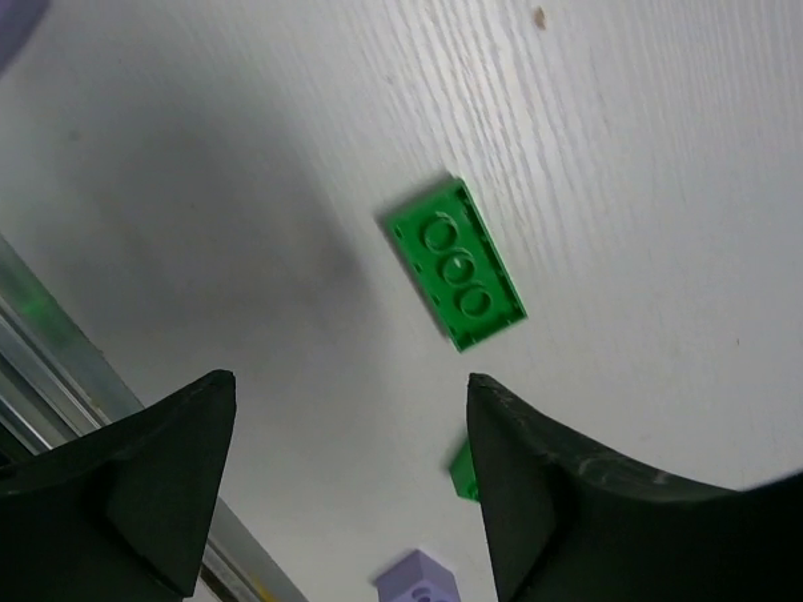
> gripper has to go right for the green brick at 458,264?
Yes.
> gripper has to go right for the metal rail at 44,353?
No.
> How much does the wrist need to advance for the fingertips to be even with the metal rail at 44,353?
1.9 inches.
> If we only count the gripper's forward direction, how far is the green brick at 458,264 from the fingertips?
2.6 inches.
